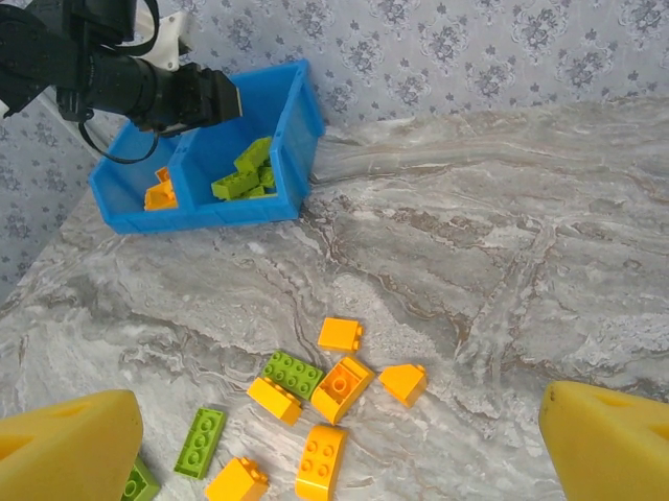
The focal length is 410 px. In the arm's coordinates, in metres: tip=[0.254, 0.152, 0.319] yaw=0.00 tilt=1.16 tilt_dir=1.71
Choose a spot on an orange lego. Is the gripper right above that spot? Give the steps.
Orange lego: at (324, 449)
Spot straight below the gripper: below the picture
Offset right in the picture ≈ -0.102 m
Offset up in the picture ≈ 0.063 m
Picture right, in the arm's axes = (cos(yaw), sin(yaw)) = (cos(0.00), sin(0.00)) = (1.000, 0.000)
Picture up, in the arm's axes = (-sin(yaw), cos(yaw)) = (0.000, 1.000)
Move = offset right × picture right + offset up × picture up = -0.102 × (1.000, 0.000) + 0.063 × (0.000, 1.000) = (-0.102, 0.063) m
Goal = tip + move = (0.254, 0.152) + (-0.102, 0.063) = (0.152, 0.215) m
Length of the move = √((-0.102)² + 0.063²) = 0.120 m
Lined up (within 0.02 m)? 0.120 ≥ 0.02, so no
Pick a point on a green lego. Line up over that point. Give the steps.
Green lego: at (203, 437)
Spot straight below the gripper: below the picture
Offset right in the picture ≈ -0.235 m
Offset up in the picture ≈ 0.087 m
Picture right, in the arm's axes = (cos(yaw), sin(yaw)) = (cos(0.00), sin(0.00)) = (1.000, 0.000)
Picture up, in the arm's axes = (-sin(yaw), cos(yaw)) = (0.000, 1.000)
Move = offset right × picture right + offset up × picture up = -0.235 × (1.000, 0.000) + 0.087 × (0.000, 1.000) = (-0.235, 0.087) m
Goal = tip + move = (0.254, 0.152) + (-0.235, 0.087) = (0.019, 0.239) m
Length of the move = √((-0.235)² + 0.087²) = 0.251 m
Lined up before the move (within 0.02 m)? 0.251 ≥ 0.02, so no
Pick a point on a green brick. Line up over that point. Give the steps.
Green brick: at (140, 477)
Spot straight below the gripper: below the picture
Offset right in the picture ≈ -0.291 m
Offset up in the picture ≈ 0.052 m
Picture right, in the arm's axes = (cos(yaw), sin(yaw)) = (cos(0.00), sin(0.00)) = (1.000, 0.000)
Picture up, in the arm's axes = (-sin(yaw), cos(yaw)) = (0.000, 1.000)
Move = offset right × picture right + offset up × picture up = -0.291 × (1.000, 0.000) + 0.052 × (0.000, 1.000) = (-0.291, 0.052) m
Goal = tip + move = (0.254, 0.152) + (-0.291, 0.052) = (-0.037, 0.204) m
Length of the move = √((-0.291)² + 0.052²) = 0.296 m
Lined up before the move (within 0.02 m)? 0.296 ≥ 0.02, so no
